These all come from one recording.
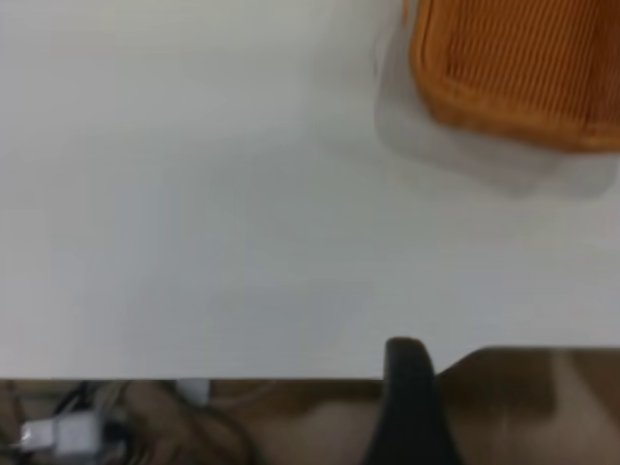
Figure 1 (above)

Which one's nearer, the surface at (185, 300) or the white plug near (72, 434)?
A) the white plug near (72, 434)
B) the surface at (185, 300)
B)
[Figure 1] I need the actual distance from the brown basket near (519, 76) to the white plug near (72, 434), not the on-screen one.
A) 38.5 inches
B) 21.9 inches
A)
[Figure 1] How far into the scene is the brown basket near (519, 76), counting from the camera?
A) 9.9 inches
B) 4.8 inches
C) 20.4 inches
C)
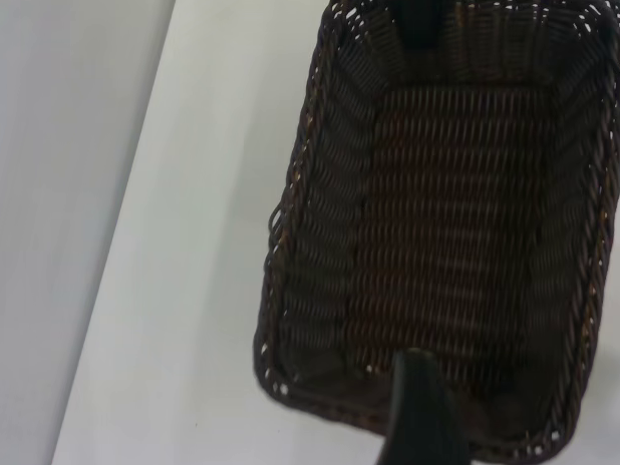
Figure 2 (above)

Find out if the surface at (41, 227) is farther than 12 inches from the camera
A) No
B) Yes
B)
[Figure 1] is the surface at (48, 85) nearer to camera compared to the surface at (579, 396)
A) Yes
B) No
A)
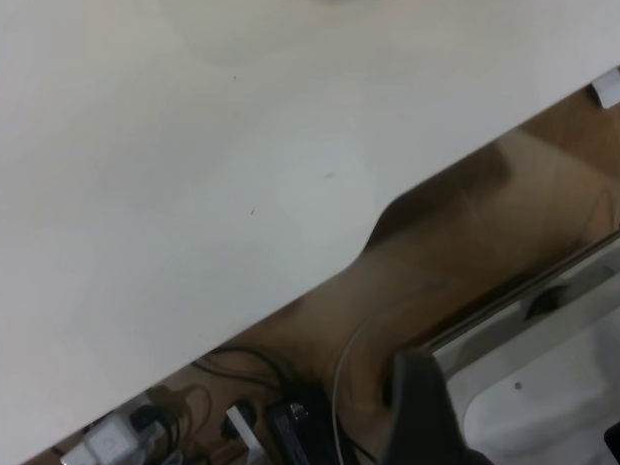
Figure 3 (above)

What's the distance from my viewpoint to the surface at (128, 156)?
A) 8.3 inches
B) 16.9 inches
B)
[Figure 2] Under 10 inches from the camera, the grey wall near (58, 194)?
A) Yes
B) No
B)
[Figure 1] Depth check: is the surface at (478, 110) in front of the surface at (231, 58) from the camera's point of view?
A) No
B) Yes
B)
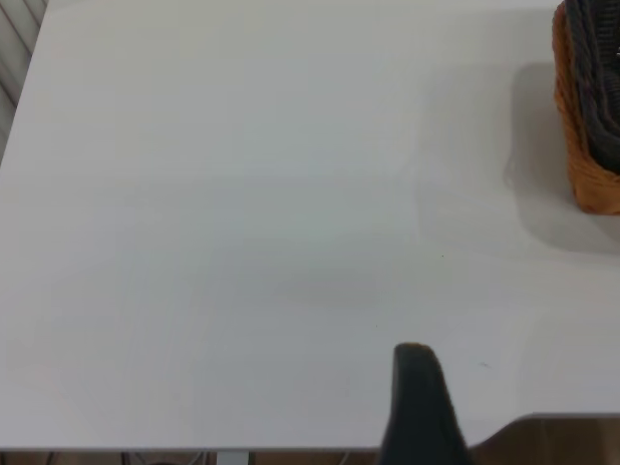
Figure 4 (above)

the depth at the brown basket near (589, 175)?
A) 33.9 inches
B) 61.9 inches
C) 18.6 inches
C)
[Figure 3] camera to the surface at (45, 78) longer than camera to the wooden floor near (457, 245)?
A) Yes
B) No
B)
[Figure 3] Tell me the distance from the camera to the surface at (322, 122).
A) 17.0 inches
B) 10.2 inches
A)
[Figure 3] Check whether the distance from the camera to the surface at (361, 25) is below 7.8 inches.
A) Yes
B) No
B)
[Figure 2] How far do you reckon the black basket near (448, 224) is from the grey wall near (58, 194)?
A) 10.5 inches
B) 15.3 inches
B)
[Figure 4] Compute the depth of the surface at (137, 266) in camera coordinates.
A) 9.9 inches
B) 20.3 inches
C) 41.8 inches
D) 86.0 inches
B)
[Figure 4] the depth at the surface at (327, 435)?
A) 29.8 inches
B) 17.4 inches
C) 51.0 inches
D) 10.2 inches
B)
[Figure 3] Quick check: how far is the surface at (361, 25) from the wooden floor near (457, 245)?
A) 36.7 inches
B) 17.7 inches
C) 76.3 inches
A)
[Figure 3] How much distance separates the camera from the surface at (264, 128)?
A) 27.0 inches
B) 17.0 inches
B)
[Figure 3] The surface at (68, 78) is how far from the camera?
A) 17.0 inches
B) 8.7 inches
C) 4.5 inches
A)
